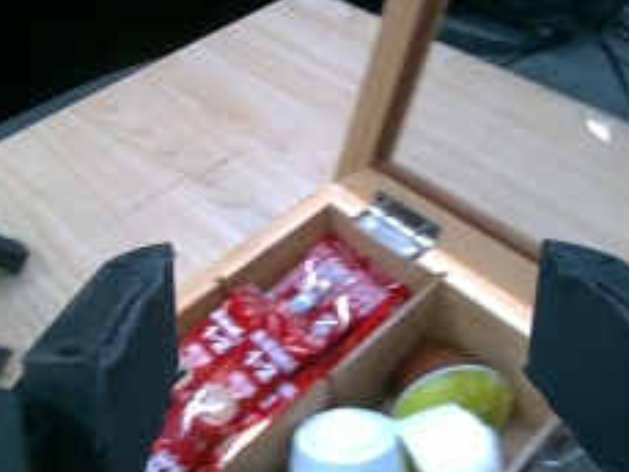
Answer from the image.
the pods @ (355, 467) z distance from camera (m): 0.21
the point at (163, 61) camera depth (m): 0.53
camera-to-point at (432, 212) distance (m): 0.27
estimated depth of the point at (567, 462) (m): 0.20
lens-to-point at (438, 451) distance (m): 0.22
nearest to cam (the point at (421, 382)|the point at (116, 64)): point at (421, 382)
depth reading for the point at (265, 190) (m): 0.41
